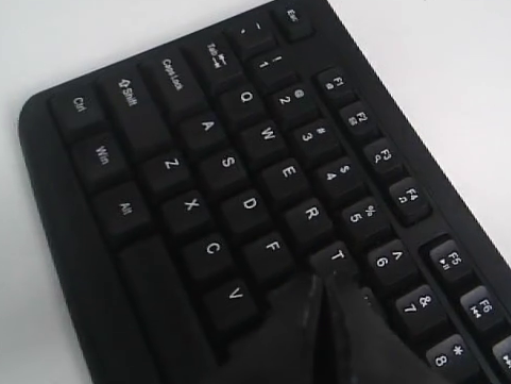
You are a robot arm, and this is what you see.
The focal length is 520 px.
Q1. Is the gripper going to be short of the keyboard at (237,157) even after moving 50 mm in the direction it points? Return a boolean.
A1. True

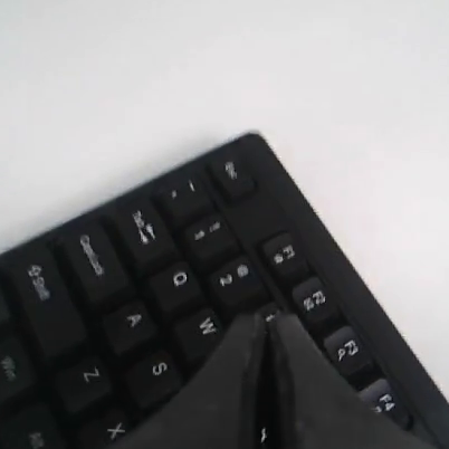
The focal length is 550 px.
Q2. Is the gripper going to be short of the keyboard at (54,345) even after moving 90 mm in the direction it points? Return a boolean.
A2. False

